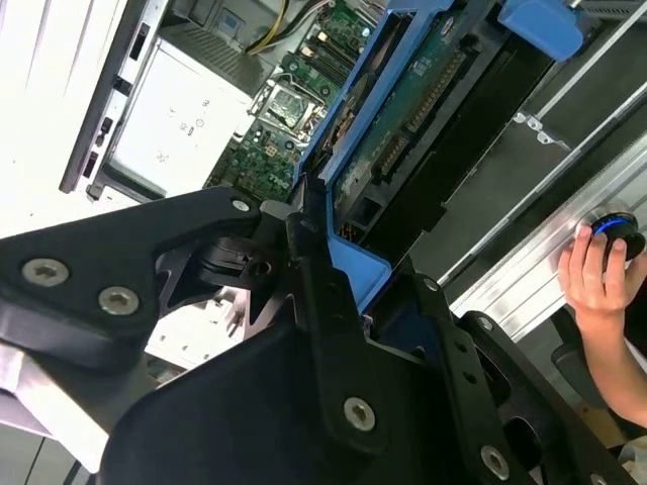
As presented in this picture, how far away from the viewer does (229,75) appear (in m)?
0.319

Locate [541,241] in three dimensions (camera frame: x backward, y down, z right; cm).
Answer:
(-56.1, 0.2, 30.9)

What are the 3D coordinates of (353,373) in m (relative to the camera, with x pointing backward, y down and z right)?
(-0.070, 0.023, 0.006)

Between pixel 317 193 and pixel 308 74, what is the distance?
1.091 ft

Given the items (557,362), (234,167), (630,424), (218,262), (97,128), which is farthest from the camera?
(630,424)

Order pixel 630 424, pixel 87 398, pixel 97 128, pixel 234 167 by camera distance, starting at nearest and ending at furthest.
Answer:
1. pixel 87 398
2. pixel 97 128
3. pixel 234 167
4. pixel 630 424

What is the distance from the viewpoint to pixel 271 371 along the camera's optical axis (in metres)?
0.072

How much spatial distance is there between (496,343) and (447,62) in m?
0.077

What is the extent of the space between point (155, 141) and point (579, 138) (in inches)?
13.54

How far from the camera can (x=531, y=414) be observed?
95 millimetres

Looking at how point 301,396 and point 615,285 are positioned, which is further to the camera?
point 615,285

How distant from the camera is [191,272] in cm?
10.1

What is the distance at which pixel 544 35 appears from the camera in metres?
0.093

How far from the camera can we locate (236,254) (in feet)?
0.343

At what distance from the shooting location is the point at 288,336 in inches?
3.14

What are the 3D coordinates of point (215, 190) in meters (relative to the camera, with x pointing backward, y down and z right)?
(-0.108, -0.014, -0.028)

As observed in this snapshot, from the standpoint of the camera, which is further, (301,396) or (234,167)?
(234,167)

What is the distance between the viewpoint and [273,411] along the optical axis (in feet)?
0.215

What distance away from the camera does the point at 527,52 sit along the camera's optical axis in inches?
3.88

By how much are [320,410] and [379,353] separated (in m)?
0.029

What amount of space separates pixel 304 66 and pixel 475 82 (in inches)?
14.11

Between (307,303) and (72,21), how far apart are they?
0.503m

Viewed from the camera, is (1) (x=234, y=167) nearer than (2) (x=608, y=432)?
Yes
